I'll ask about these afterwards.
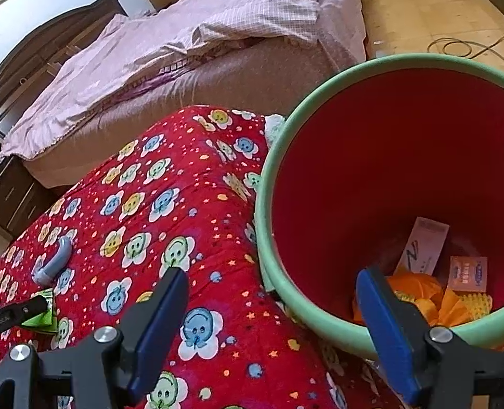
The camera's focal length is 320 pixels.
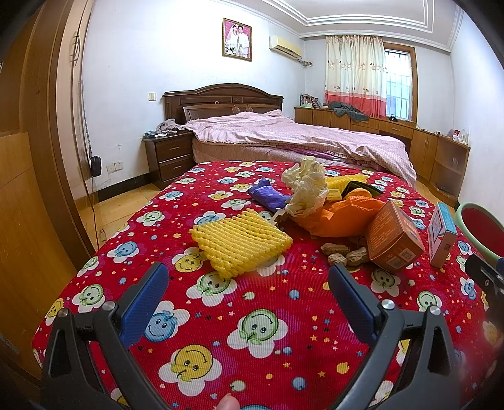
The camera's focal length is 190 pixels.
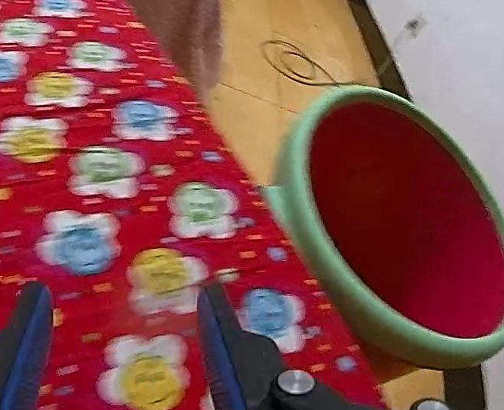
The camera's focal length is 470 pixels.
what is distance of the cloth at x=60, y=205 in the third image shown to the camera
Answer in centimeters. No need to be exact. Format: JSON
{"result_cm": 23}

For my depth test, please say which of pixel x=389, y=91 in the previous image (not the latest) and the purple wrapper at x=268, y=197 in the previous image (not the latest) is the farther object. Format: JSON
{"result": "pixel x=389, y=91 in the previous image (not the latest)"}

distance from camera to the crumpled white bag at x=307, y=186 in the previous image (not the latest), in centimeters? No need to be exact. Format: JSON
{"result_cm": 21}

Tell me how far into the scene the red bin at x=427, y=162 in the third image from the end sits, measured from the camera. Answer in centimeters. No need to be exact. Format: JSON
{"result_cm": 31}

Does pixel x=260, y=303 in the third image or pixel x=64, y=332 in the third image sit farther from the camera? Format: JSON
{"result": "pixel x=260, y=303 in the third image"}

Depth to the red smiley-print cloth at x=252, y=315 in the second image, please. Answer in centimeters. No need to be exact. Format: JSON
{"result_cm": 13}

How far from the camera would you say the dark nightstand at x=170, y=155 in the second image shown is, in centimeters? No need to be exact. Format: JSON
{"result_cm": 170}

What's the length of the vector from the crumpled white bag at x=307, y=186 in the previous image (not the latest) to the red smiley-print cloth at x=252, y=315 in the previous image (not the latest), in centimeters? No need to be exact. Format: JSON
{"result_cm": 15}

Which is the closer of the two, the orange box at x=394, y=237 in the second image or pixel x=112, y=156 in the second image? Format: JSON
{"result": "orange box at x=394, y=237 in the second image"}

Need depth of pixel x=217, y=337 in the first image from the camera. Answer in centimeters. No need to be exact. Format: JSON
{"result_cm": 19}

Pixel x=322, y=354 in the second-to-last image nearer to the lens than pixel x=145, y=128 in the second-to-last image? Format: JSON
{"result": true}

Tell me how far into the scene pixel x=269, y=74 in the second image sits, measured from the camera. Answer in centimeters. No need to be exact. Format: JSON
{"result_cm": 267}

